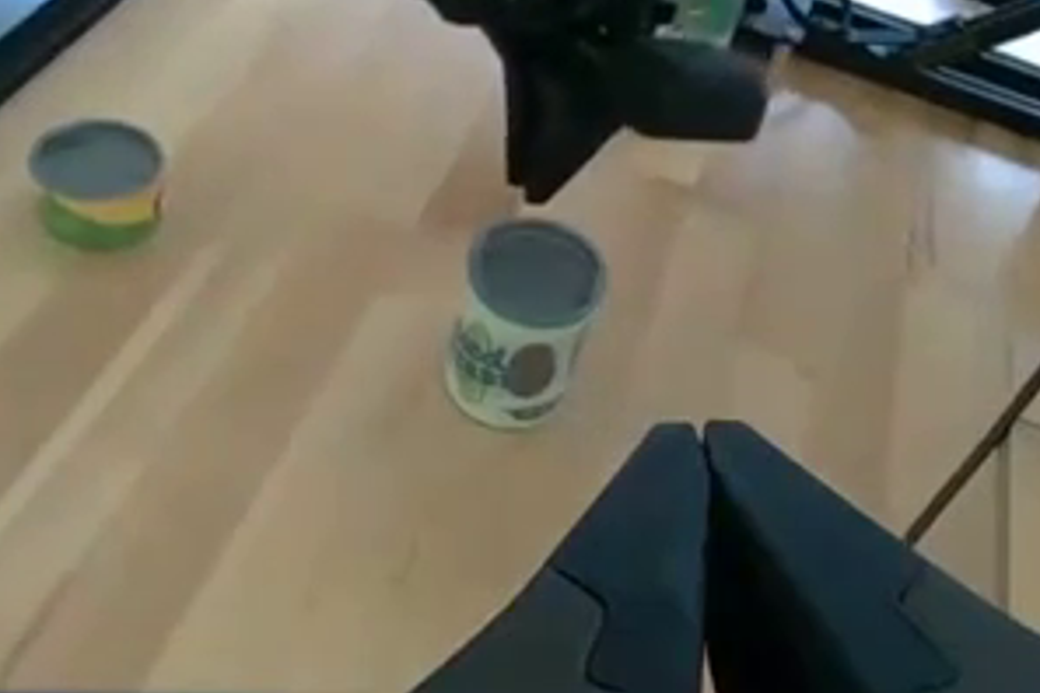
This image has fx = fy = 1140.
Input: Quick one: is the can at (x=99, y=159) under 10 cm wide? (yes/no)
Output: yes
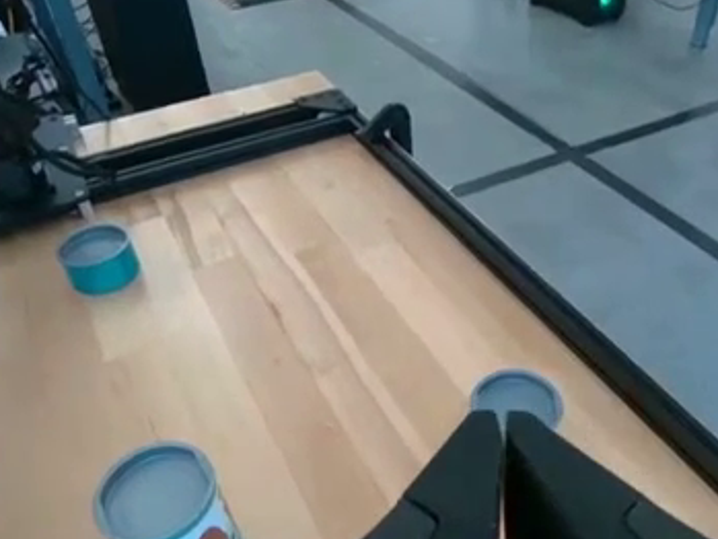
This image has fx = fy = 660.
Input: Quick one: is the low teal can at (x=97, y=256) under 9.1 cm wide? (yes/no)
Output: yes
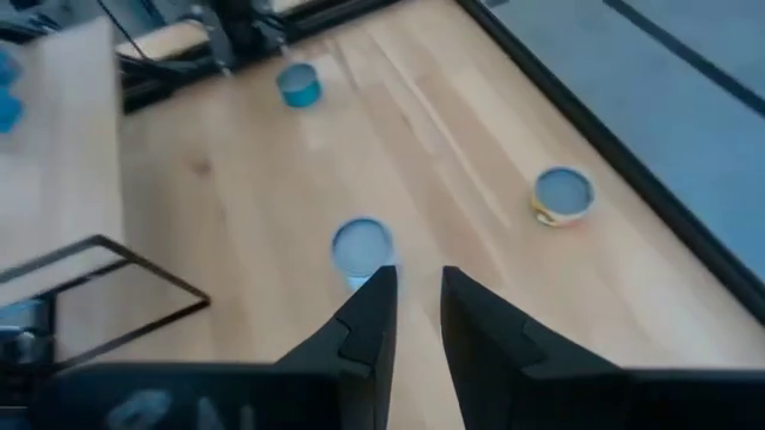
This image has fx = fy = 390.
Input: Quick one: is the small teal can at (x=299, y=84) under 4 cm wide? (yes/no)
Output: no
